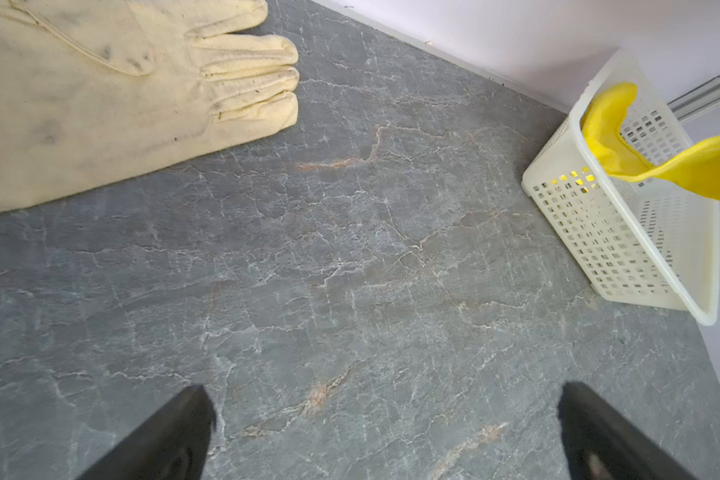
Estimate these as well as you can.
1. Which sideways error, left or right from the camera's view, does the gripper have when the cream glove is the reference?
Right.
2. Measured horizontally, which side edge of the photo is a shorter distance from the white plastic basket at (x=637, y=231): left or right?
Right.
3. If the photo were rotated 360 degrees, which side would the cream glove end up on, right or left?
Left.
4. Pulling the white plastic basket at (x=637, y=231) to centre it in the picture: is the leading edge its right or left side?
Left.
